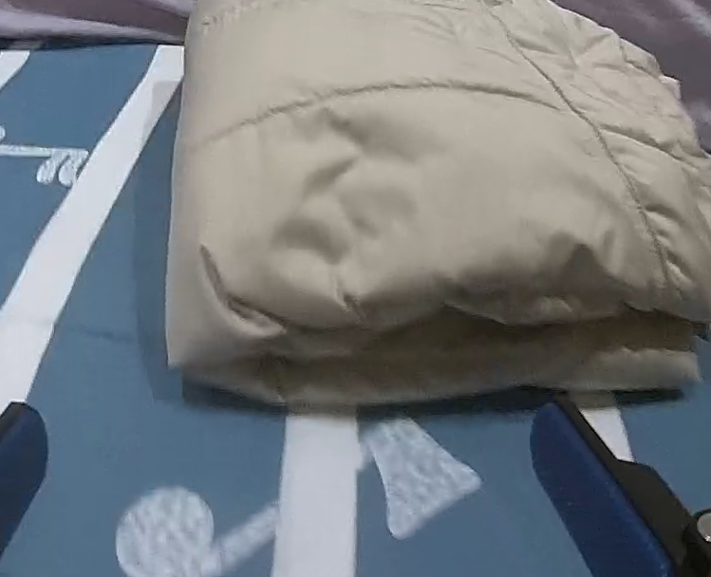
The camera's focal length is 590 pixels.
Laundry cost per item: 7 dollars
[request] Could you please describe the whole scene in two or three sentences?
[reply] A folded, padded beige garment rests on blue fabric printed with white stripes and pale shapes. Two dark blue gripper fingers reach in from the lower left and lower right edges. Some purplish-grey fabric is visible along the top of the view.
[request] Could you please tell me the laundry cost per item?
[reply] 7 dollars
[request] Give me the range from the camera to the beige padded jacket seen at x=428, y=178. (in centimetres) Leave out the unit.
[reply] 19.3
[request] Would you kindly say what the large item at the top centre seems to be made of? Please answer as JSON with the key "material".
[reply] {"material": "padded fabric"}
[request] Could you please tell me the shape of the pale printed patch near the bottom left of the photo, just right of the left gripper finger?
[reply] Roughly round, with a bar extending from it
